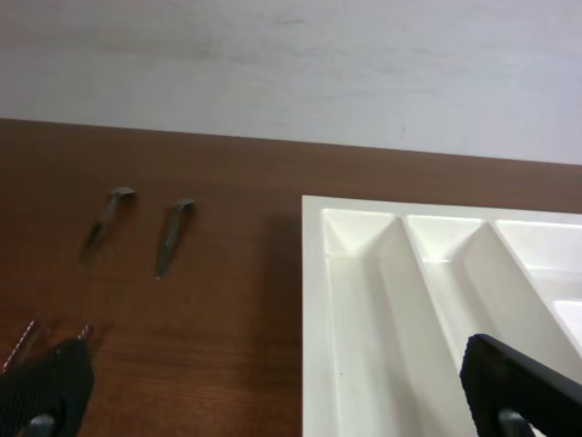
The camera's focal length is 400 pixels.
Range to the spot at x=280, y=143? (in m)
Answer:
0.607 meters from the camera.
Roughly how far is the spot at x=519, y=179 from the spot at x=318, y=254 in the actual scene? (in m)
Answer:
approx 0.404 meters
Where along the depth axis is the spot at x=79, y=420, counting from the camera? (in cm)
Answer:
Roughly 8.9 centimeters.
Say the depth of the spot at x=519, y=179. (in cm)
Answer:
Approximately 55.7 centimeters.
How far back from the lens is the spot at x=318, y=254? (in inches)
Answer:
Roughly 11.8 inches.
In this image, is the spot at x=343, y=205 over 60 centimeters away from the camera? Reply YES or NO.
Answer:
NO
